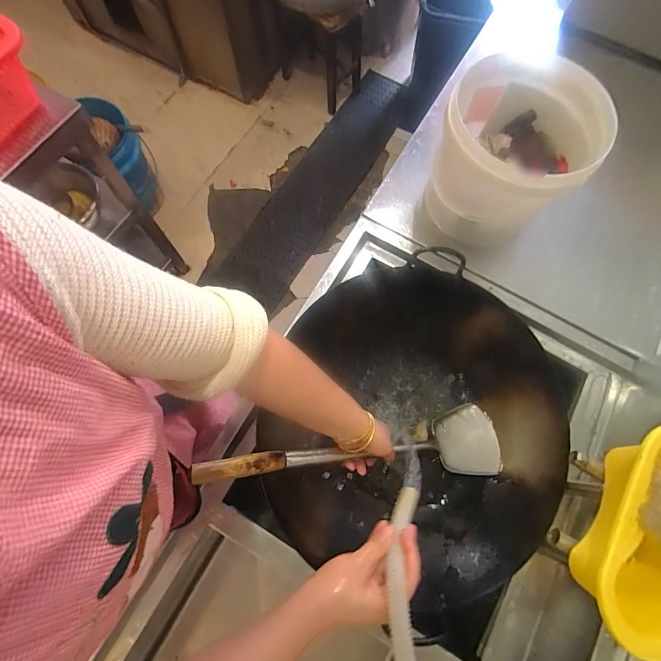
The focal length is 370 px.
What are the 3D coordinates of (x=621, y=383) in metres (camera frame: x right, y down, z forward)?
(0.490, 0.090, 0.621)

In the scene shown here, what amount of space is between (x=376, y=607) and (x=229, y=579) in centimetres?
56.3

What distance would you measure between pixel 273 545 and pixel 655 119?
1138 mm

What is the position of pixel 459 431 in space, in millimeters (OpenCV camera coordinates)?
(241, 188, 687)

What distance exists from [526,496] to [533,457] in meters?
0.064

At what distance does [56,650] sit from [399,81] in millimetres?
2010

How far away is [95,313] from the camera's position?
0.719ft

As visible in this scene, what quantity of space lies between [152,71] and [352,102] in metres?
0.869

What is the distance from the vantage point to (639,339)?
0.638 m

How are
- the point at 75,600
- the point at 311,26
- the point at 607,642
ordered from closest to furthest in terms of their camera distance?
the point at 75,600, the point at 607,642, the point at 311,26

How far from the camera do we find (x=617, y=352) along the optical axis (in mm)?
636

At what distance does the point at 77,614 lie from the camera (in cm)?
21.8

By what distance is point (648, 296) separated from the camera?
0.661 m

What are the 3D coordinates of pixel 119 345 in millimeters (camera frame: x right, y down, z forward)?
(-138, 10, 241)

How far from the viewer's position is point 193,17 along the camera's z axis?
135.6 centimetres

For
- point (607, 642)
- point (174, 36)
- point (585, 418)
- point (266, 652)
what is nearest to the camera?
point (266, 652)

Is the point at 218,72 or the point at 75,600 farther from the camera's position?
the point at 218,72

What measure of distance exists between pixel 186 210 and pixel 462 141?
1254 millimetres

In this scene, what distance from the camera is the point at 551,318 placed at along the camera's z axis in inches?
26.34

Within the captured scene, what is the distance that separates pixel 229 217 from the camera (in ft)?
4.923

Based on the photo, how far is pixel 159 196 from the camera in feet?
4.527

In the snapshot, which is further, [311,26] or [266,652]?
[311,26]
